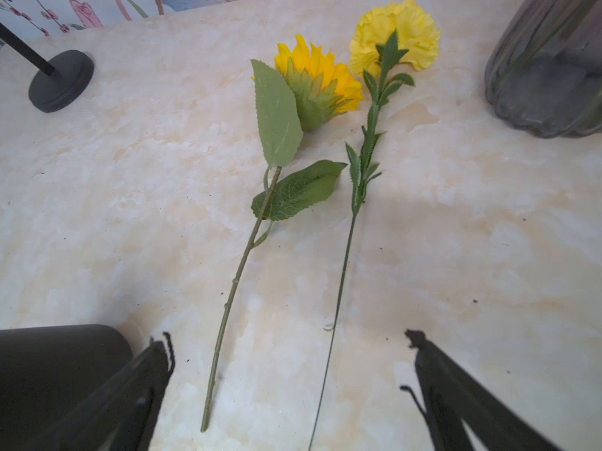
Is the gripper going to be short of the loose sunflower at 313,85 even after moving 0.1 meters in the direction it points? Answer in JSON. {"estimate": true}
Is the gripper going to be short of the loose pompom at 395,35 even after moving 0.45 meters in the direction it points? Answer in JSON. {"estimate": false}
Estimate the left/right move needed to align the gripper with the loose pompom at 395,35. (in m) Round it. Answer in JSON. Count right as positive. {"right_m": 0.09}
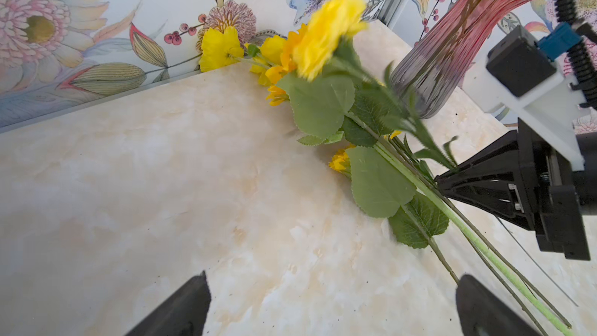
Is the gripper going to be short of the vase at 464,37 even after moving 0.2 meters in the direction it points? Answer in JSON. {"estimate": true}
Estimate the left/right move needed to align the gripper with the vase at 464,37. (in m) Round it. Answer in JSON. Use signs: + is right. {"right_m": 0.18}
